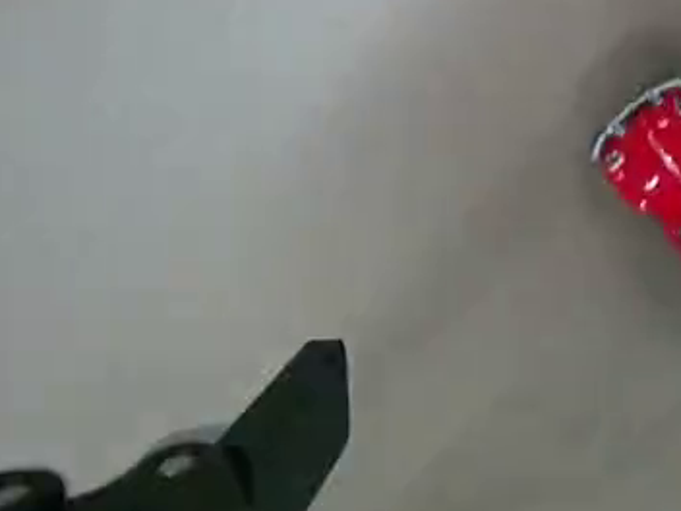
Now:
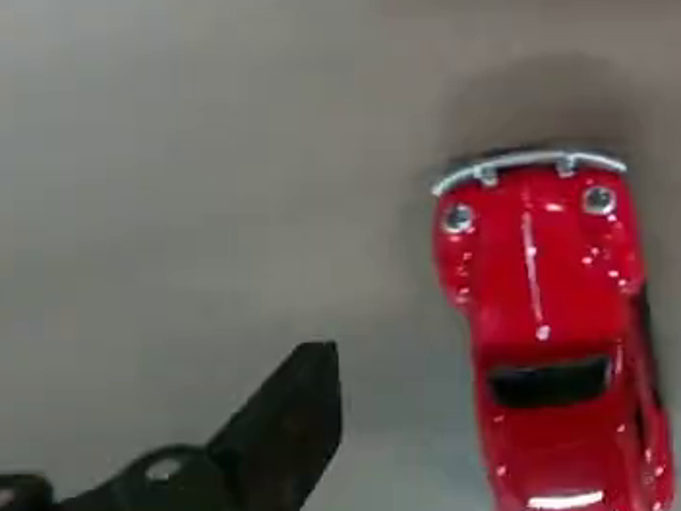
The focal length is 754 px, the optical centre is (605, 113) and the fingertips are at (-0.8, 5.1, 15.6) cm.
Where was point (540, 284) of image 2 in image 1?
[679, 170]
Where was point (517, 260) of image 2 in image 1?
[659, 164]
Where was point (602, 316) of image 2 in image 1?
out of view
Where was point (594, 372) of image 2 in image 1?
out of view
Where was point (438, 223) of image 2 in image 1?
[605, 170]
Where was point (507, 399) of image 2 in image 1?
out of view
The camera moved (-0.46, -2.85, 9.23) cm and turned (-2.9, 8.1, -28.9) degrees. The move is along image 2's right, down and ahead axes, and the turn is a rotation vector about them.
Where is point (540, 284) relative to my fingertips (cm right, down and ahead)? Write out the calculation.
In image 1: (679, 170)
Lens distortion: small
Without the rotation = (679, 170) rotated by (2.9, -8.1, 28.9) degrees = (549, 135)
Disparity in y = 135 - 284 = -149 px
Pixels from centre = 135 - 113 = 22 px
Depth = (focal length * move down - pixels from centre * move ahead) / disparity = (754 * (-2.85) - 22 * 9.23) / (-149) = (-2148.9 - 203.06) / (-149) = -2351.96 / (-149) = 15.8 cm
Right of the camera = (x - centre x) * depth / focal length = (540 - 605) * 15.8 / 754 = -1.4 cm
Down from the camera = (y - centre y) * depth / focal length = (284 - 113) * 15.8 / 754 = 3.6 cm
Offset = (right, down, depth) - fingertips = (-1.4, 3.6, 15.8) - (-0.8, 5.1, 15.6) = (-0.6, -1.5, 0.2) cm
If I closed now, would that point be between the fingertips? maybe
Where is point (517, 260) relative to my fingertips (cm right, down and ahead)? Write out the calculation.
In image 1: (659, 164)
Lens distortion: small
Without the rotation = (659, 164) rotated by (2.9, -8.1, 28.9) degrees = (535, 121)
Disparity in y = 121 - 260 = -139 px
Pixels from centre = 121 - 113 = 8 px
Depth = (focal length * move down - pixels from centre * move ahead) / disparity = (754 * (-2.85) - 8 * 9.23) / (-139) = (-2148.9 - 73.84) / (-139) = -2222.74 / (-139) = 16.0 cm
Right of the camera = (x - centre x) * depth / focal length = (517 - 605) * 16.0 / 754 = -1.9 cm
Down from the camera = (y - centre y) * depth / focal length = (260 - 113) * 16.0 / 754 = 3.1 cm
Offset = (right, down, depth) - fingertips = (-1.9, 3.1, 16.0) - (-0.8, 5.1, 15.6) = (-1.1, -2.0, 0.4) cm
If I closed now, would that point be between the fingertips? no
